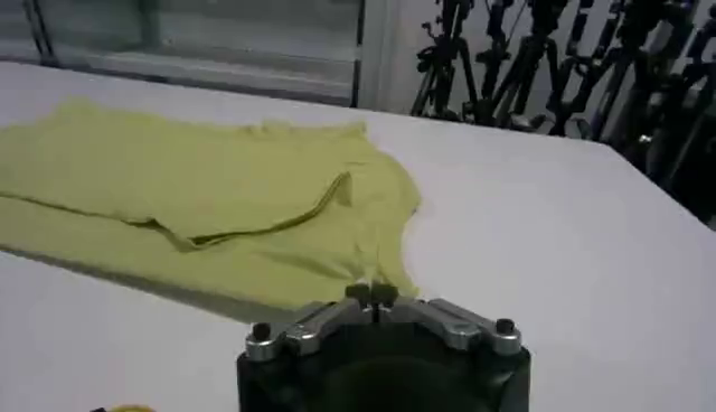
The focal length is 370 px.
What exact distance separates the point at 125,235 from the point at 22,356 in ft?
0.38

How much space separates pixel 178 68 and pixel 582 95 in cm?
134.8

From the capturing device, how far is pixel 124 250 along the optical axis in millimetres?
285

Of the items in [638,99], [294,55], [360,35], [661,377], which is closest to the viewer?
[661,377]

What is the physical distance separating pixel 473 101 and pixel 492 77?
0.09m

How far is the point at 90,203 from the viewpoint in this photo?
333mm

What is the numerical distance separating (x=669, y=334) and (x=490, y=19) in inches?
41.95

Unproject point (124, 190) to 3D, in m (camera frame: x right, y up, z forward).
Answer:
(-0.230, 0.022, 0.356)

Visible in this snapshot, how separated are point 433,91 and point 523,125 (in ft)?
1.17

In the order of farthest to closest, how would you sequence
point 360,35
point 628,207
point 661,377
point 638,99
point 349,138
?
point 638,99
point 360,35
point 349,138
point 628,207
point 661,377

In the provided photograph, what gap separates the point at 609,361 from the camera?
0.23 meters

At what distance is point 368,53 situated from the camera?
4.484 feet

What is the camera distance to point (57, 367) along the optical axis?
19.8 cm

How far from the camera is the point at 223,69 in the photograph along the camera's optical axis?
116.9 cm

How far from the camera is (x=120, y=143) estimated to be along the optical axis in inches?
17.63

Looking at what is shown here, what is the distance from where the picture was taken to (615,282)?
0.30 m

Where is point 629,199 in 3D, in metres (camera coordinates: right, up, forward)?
(0.320, 0.016, 0.440)

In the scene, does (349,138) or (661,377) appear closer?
(661,377)

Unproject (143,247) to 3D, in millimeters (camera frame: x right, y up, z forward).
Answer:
(-172, -27, 289)

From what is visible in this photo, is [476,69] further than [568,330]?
Yes

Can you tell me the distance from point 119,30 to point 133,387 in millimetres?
1558

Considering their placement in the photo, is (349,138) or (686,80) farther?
(686,80)

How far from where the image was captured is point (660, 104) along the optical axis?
1090mm
